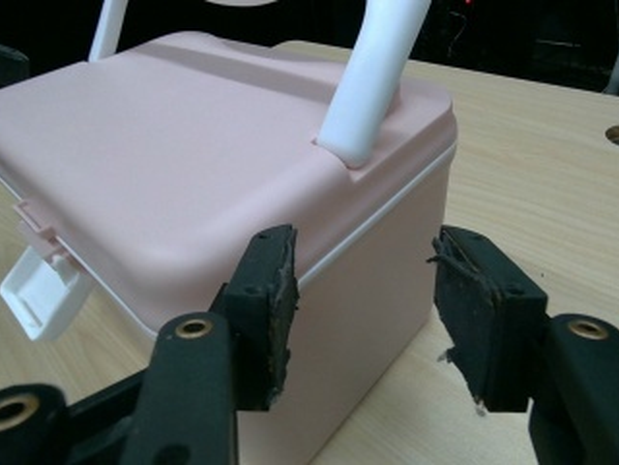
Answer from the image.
How far does the camera sit from the point at (82, 119) in centimetres?
19.3 centimeters.

Point to the box, then give the depth in centimetres.
(182, 154), 15.5 centimeters

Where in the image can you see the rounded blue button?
Can't see any rounded blue button.

